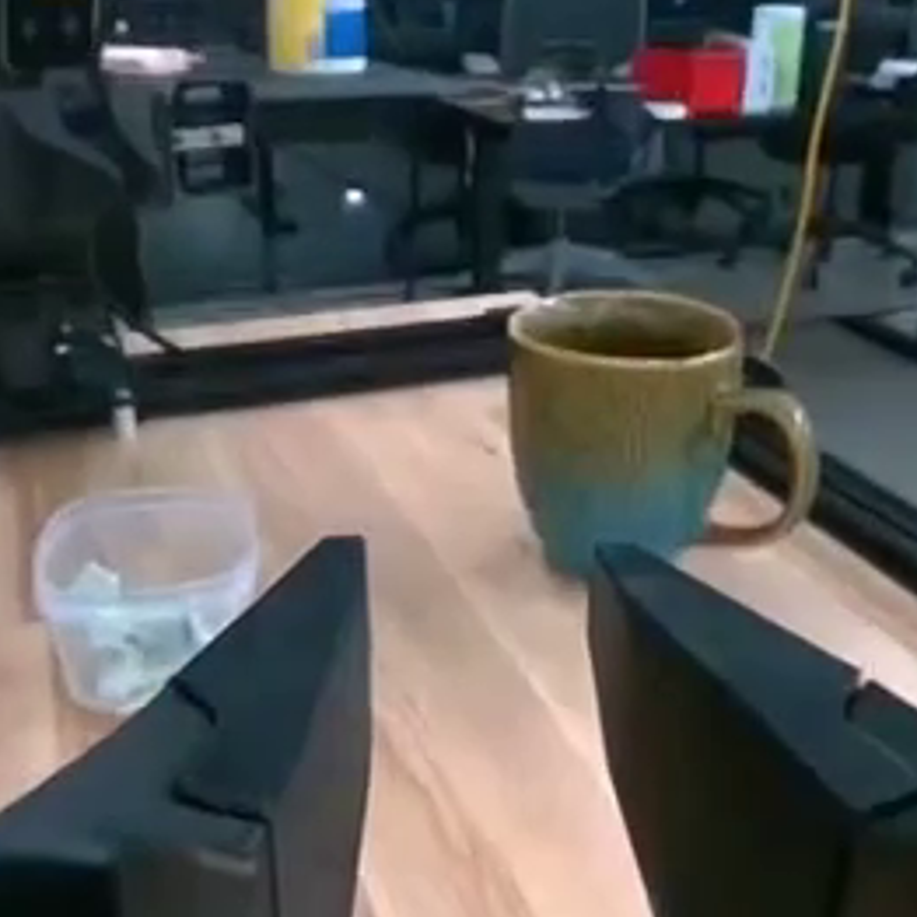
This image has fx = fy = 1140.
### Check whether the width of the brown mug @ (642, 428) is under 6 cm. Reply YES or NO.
NO

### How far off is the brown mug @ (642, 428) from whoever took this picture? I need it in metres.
The camera is 0.459 m from the brown mug @ (642, 428).

